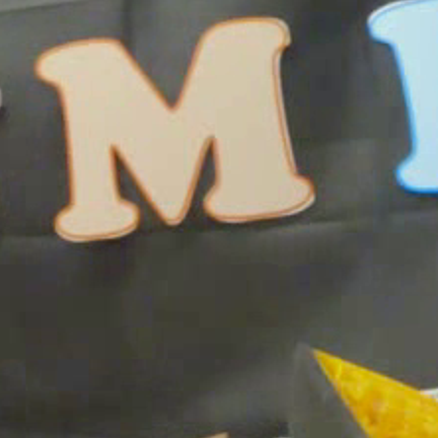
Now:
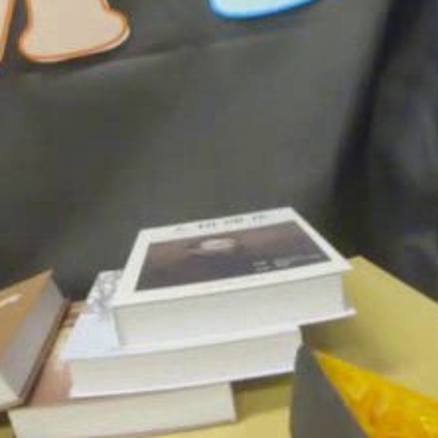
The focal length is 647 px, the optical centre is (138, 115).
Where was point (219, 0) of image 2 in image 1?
[407, 175]
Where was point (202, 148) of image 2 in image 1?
[378, 316]
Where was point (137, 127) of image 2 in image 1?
[315, 290]
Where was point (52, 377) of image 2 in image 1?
out of view
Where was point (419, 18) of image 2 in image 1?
out of view
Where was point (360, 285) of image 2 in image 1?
out of view
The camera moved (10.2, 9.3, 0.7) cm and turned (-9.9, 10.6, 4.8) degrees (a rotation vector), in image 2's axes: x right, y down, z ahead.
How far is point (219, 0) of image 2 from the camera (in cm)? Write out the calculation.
Match in image 1: (407, 175)
Lens distortion: too large to triangulate
Depth by eye ≈ 90.1 cm
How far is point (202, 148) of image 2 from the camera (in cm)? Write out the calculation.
Match in image 1: (378, 316)
Lens distortion: too large to triangulate
Depth by eye ≈ 89.4 cm
